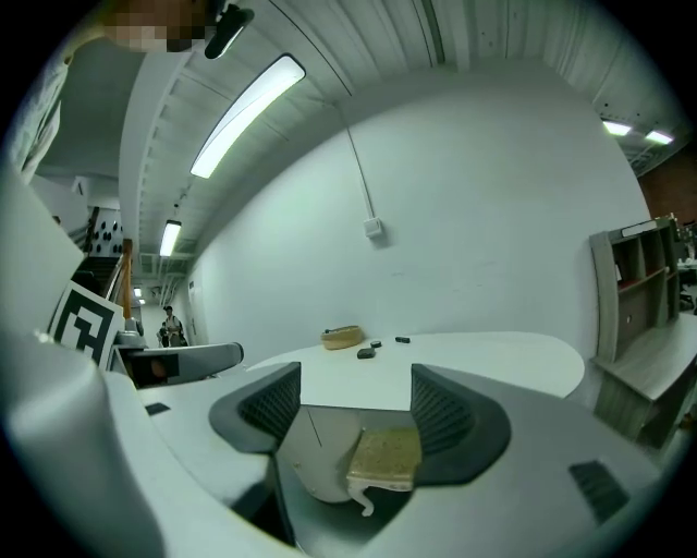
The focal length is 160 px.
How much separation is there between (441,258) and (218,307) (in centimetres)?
261.9

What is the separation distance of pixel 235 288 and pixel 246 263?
37.0 centimetres

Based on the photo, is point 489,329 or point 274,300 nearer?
point 489,329

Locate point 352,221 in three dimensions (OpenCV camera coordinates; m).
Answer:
(0.012, -0.352, 0.974)

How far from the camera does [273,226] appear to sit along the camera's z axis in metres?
1.318

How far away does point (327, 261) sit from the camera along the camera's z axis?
1.053 metres

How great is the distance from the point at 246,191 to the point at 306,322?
1.673 m

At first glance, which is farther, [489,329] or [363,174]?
[363,174]

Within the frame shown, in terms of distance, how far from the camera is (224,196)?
1.827m

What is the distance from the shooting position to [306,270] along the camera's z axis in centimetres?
113.2

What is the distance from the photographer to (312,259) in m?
1.110

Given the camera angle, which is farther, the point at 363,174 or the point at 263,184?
the point at 263,184

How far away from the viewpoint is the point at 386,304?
0.877 m

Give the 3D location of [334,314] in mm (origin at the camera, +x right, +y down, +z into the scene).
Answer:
(-98, 223, 1025)

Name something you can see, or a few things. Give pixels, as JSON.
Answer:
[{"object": "stool", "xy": [388, 455]}]

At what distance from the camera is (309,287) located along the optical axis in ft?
3.666

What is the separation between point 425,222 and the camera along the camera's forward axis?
783mm

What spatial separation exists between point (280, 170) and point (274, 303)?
1.232 meters
